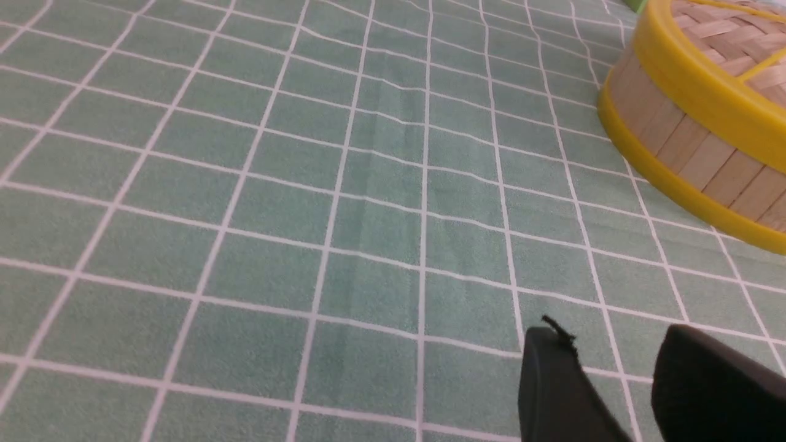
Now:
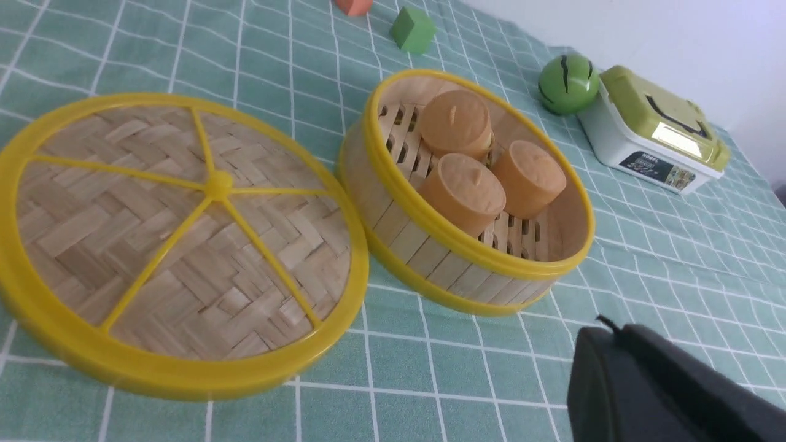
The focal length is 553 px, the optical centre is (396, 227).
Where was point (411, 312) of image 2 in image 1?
[713, 245]
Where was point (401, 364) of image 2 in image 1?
[717, 294]
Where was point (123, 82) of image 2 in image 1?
[391, 39]
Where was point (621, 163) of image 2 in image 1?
out of view
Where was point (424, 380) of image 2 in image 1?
[748, 314]
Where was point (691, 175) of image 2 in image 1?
out of view
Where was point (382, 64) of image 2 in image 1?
[622, 22]
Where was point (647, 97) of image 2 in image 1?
out of view
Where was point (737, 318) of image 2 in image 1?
out of view
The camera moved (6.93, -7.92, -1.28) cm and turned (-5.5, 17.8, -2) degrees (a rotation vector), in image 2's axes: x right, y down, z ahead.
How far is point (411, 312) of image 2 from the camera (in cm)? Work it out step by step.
Match in image 1: (713, 245)
Lens distortion: small
Corrected for the turn = (713, 245) rotated by (5.5, -17.8, 2) degrees = (514, 199)
Disparity in y = 199 - 312 = -113 px
Pixels from centre = 199 - 227 = -28 px
Depth = (focal length * move down - pixels from centre * move ahead) / disparity = (553 * (-7.92) - (-28) * (-1.28)) / (-113) = (-4379.76 - 35.84) / (-113) = -4415.6 / (-113) = 39.1 cm
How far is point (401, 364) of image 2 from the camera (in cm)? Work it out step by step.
Match in image 1: (717, 294)
Lens distortion: small
Corrected for the turn = (717, 294) rotated by (5.5, -17.8, 2) degrees = (514, 243)
Disparity in y = 243 - 364 = -121 px
Pixels from centre = 243 - 227 = 16 px
Depth = (focal length * move down - pixels from centre * move ahead) / disparity = (553 * (-7.92) - 16 * (-1.28)) / (-121) = (-4379.76 - (-20.48)) / (-121) = -4359.28 / (-121) = 36.0 cm
